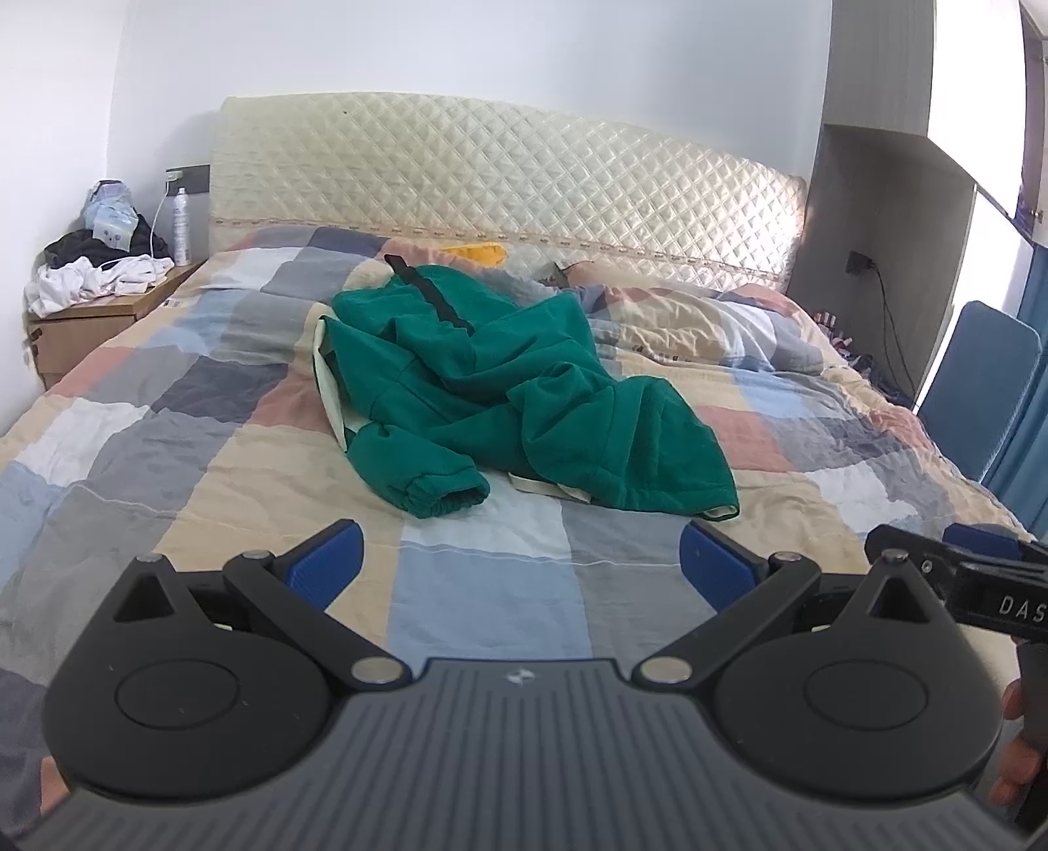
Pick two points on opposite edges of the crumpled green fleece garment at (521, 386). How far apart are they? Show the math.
True size ≈ 45.8 cm
Endpoints: (330, 385), (675, 388)
Size in pixels = sqrt((675 - 330)^2 + (388 - 385)^2) = 345 px
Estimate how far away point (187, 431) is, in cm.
53.1
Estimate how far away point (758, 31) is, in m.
1.13
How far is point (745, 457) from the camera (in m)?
0.70
